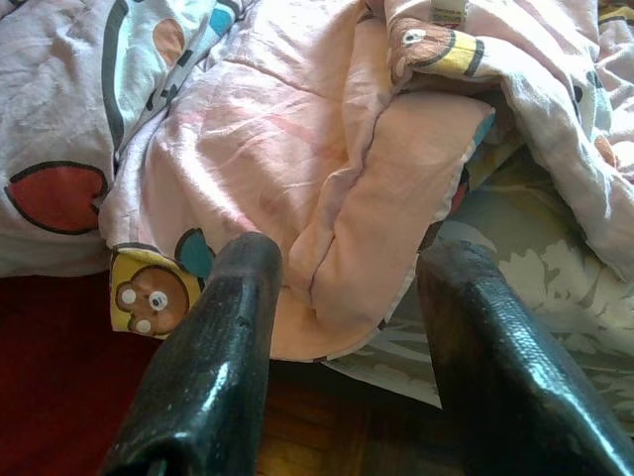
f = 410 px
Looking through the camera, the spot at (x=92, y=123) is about 10.6 in away.
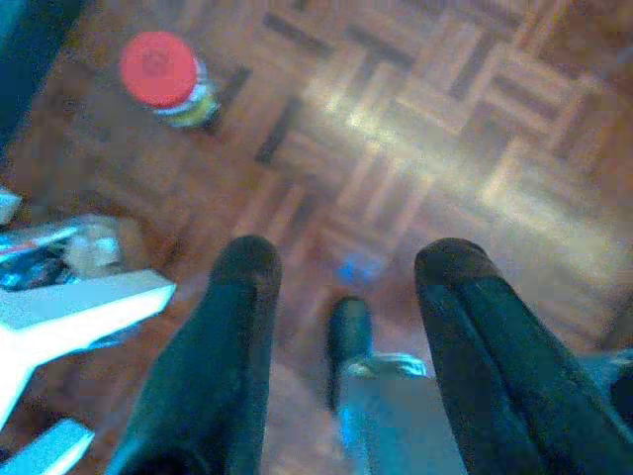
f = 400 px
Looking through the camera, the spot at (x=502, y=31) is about 26.1 in away.
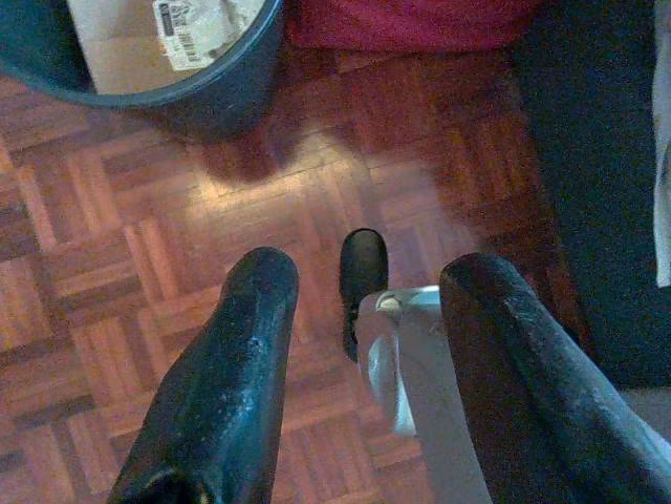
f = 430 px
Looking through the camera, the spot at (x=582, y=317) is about 25.9 in away.
